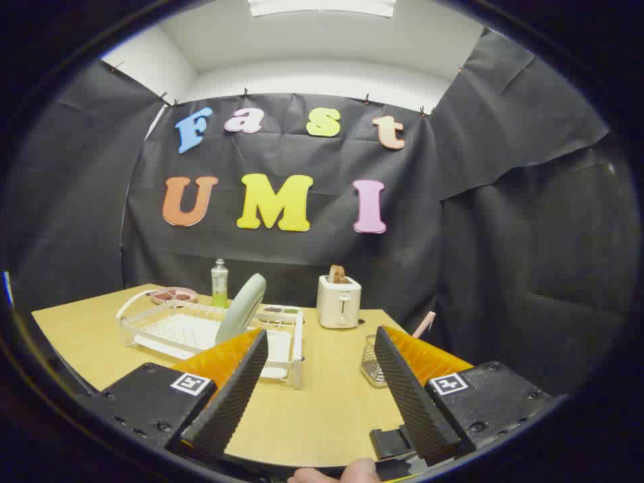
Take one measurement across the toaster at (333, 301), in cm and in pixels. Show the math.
Physical size ~ 13.9 cm
Opposite edges: (316, 301), (360, 303)
Size in pixels = sqrt((360 - 316)**2 + (303 - 301)**2) = 44 px
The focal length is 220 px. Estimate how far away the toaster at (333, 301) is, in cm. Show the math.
Distance from the camera = focal length * physical size / size in pixels = 220 * 13.9 / 44 = 69.5 cm
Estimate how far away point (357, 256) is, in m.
1.020
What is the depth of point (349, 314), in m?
0.659
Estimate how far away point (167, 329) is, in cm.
40.9
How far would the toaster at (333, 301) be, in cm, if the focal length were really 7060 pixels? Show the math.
Distance from the camera = focal length * physical size / size in pixels = 7060 * 13.9 / 44 = 2230.3 cm
